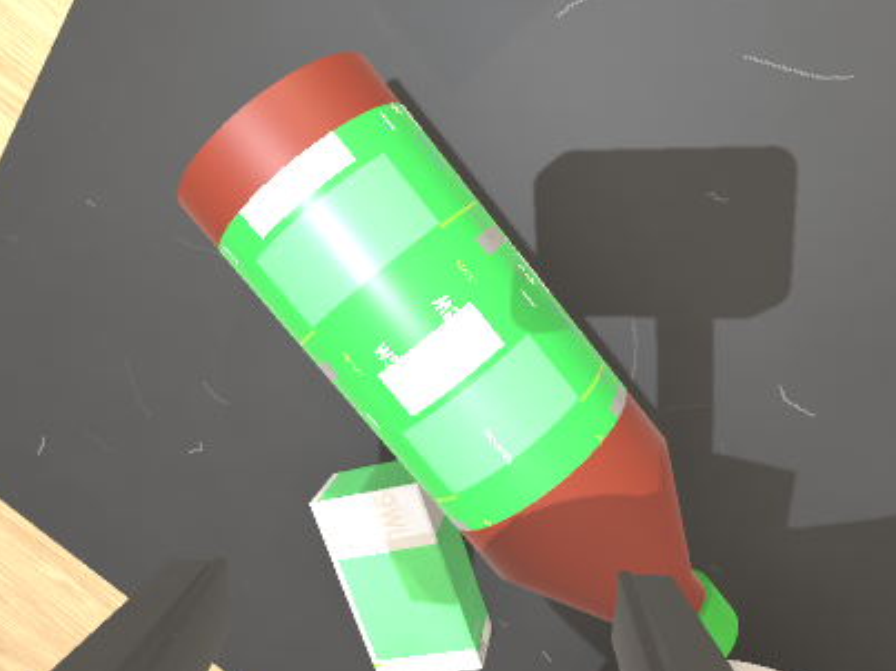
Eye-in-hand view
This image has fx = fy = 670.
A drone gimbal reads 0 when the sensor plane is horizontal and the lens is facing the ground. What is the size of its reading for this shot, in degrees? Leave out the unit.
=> 21
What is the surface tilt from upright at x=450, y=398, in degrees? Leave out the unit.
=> 84
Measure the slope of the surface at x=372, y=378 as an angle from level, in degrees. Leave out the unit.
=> 20
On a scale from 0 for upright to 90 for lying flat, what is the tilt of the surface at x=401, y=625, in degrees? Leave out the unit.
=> 90
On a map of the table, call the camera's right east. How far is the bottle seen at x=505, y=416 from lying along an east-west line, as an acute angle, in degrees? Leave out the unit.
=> 50
